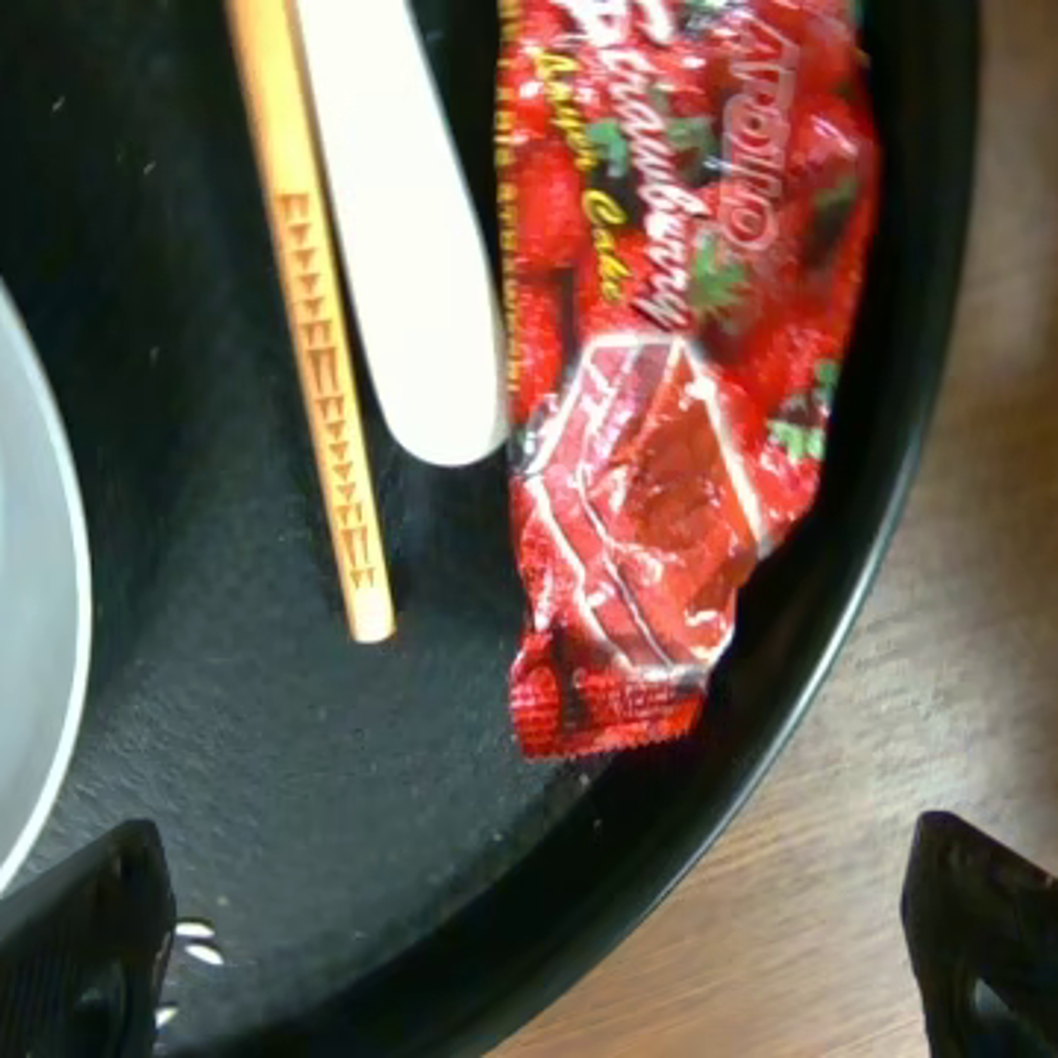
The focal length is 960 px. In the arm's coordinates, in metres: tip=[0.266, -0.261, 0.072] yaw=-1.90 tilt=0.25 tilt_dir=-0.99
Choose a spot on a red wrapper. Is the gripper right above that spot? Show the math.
Red wrapper: pixel (677, 354)
Where the gripper would land: (473, 603)
Gap right in the picture: about 0.032 m
Gap up in the picture: about 0.045 m
Picture right, in the arm's axes = (cos(yaw), sin(yaw)) = (cos(-1.90), sin(-1.90)) = (-0.323, -0.946)
Picture up, in the arm's axes = (-sin(yaw), cos(yaw)) = (0.946, -0.323)
Move = gap right * picture right + gap up * picture up = 0.032 * (-0.323, -0.946) + 0.045 * (0.946, -0.323) = (0.032, -0.045) m
Goal = tip + move = (0.266, -0.261) + (0.032, -0.045) = (0.298, -0.306) m
Distance to move = sqrt(0.032^2 + (-0.045)^2) = 0.055 m
Lined up (within 0.02 m)? 0.055 >= 0.02, so no
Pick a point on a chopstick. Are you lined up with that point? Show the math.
Chopstick: pixel (315, 327)
Where the gripper would land: (473, 603)
Gap right in the picture: about -0.024 m
Gap up in the picture: about 0.049 m
Picture right, in the arm's axes = (cos(yaw), sin(yaw)) = (cos(-1.90), sin(-1.90)) = (-0.323, -0.946)
Picture up, in the arm's axes = (-sin(yaw), cos(yaw)) = (0.946, -0.323)
Move = gap right * picture right + gap up * picture up = -0.024 * (-0.323, -0.946) + 0.049 * (0.946, -0.323) = (0.054, 0.007) m
Goal = tip + move = (0.266, -0.261) + (0.054, 0.007) = (0.320, -0.254) m
Distance to move = sqrt(0.054^2 + 0.007^2) = 0.054 m
Lined up (within 0.02 m)? 0.054 >= 0.02, so no
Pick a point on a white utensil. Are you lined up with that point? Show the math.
White utensil: pixel (412, 236)
Where the gripper would land: (473, 603)
Gap right in the picture: about -0.010 m
Gap up in the picture: about 0.062 m
Picture right, in the arm's axes = (cos(yaw), sin(yaw)) = (cos(-1.90), sin(-1.90)) = (-0.323, -0.946)
Picture up, in the arm's axes = (-sin(yaw), cos(yaw)) = (0.946, -0.323)
Move = gap right * picture right + gap up * picture up = -0.010 * (-0.323, -0.946) + 0.062 * (0.946, -0.323) = (0.062, -0.011) m
Goal = tip + move = (0.266, -0.261) + (0.062, -0.011) = (0.328, -0.272) m
Distance to move = sqrt(0.062^2 + (-0.011)^2) = 0.063 m
Lined up (within 0.02 m)? 0.063 >= 0.02, so no
